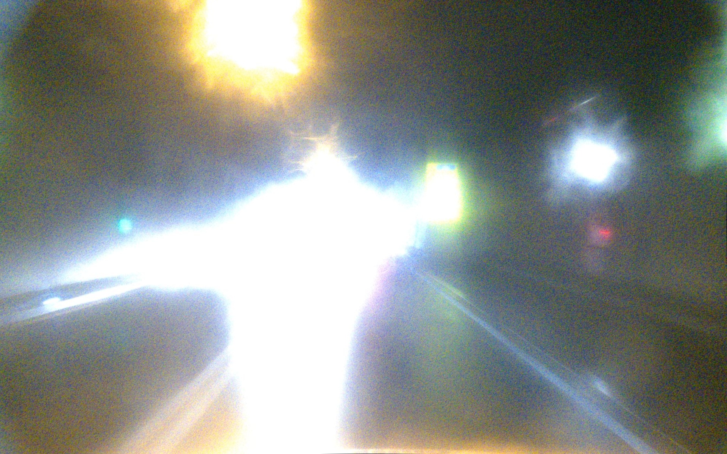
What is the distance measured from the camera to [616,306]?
11.1m

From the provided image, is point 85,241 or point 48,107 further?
point 85,241

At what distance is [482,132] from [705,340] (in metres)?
25.8

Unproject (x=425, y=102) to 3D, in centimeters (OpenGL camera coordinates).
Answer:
(300, 621, -3291)

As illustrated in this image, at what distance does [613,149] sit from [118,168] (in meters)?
12.8

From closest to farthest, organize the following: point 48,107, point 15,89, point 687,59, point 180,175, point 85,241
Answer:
point 687,59 < point 15,89 < point 48,107 < point 85,241 < point 180,175

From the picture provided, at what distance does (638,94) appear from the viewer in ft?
43.2

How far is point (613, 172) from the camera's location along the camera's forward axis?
44.4 feet

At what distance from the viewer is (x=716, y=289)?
408 inches

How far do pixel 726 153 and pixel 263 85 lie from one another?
10.3 meters

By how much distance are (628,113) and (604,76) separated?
0.93 m

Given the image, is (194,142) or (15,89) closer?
(15,89)

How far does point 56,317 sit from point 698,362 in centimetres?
924

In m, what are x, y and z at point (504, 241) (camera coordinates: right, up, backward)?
(7.24, -0.96, -32.87)

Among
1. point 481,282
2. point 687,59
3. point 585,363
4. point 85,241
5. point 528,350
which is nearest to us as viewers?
point 585,363

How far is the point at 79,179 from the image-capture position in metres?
14.4

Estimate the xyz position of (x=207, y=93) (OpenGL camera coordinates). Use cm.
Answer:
(-434, 333, -1638)

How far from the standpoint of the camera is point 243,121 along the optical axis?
21.8m

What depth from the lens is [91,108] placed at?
1454cm

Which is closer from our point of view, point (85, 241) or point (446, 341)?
point (85, 241)

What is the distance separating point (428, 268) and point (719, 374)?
88.8 ft

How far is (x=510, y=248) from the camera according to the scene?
1287 inches

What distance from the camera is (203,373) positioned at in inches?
247
